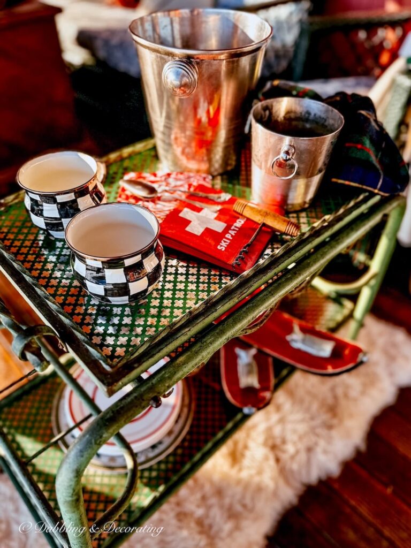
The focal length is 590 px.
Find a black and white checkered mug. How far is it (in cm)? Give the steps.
Position in the image: (116, 251)
Edge pixels: (94, 207), (139, 299)
Apparent size = sqrt((139 - 94)**2 + (299 - 207)**2) = 102 px
Actual size ~ 11.8 cm
Distance = focal length * actual size / apparent size = 590 * 11.8 / 102 = 68.3 cm
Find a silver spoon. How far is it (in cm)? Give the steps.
Position in the image: (153, 192)
Edge pixels: (119, 182), (230, 197)
Apparent size = sqrt((230 - 119)**2 + (197 - 182)**2) = 112 px
Actual size ~ 15.3 cm
Distance = focal length * actual size / apparent size = 590 * 15.3 / 112 = 80.6 cm
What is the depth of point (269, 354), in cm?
109.1
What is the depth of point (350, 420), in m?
1.145
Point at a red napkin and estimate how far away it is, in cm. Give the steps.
Position in the image: (199, 220)
Edge pixels: (126, 174), (258, 257)
Apparent size = sqrt((258 - 126)**2 + (257 - 174)**2) = 156 px
Actual size ~ 20.0 cm
Distance = focal length * actual size / apparent size = 590 * 20.0 / 156 = 75.6 cm
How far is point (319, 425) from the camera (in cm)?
112.9
